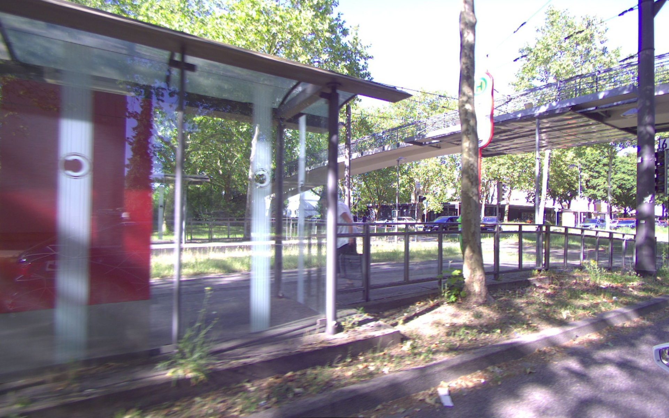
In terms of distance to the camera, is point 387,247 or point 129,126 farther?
point 387,247

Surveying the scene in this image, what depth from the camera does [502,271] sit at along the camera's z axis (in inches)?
257

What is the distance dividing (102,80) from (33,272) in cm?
670

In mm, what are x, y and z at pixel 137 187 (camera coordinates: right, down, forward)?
(-1538, -176, 2640)

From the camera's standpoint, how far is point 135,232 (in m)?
2.61

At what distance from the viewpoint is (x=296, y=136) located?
13.0ft

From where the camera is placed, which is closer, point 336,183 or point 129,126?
point 129,126

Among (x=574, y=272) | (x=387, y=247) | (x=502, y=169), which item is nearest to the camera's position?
(x=574, y=272)

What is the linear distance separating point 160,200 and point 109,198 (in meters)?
0.34

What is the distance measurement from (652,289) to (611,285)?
655 millimetres

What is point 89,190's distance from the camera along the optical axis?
238 centimetres

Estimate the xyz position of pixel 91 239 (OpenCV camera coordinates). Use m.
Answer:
(-1.78, 0.20, 2.48)

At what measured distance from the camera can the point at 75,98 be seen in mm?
2370

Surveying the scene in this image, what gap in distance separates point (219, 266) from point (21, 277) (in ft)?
12.2

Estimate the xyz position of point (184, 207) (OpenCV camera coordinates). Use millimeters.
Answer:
(-1156, -30, 2598)

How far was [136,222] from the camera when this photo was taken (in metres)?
2.65

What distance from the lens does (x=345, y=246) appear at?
203 inches

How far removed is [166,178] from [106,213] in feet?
1.69

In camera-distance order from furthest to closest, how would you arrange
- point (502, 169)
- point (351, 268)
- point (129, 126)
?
point (502, 169), point (351, 268), point (129, 126)

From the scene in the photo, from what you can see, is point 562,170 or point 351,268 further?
point 562,170

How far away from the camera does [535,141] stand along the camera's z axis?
687 cm

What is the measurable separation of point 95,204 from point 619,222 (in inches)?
1783

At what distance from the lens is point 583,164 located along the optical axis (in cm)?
6128
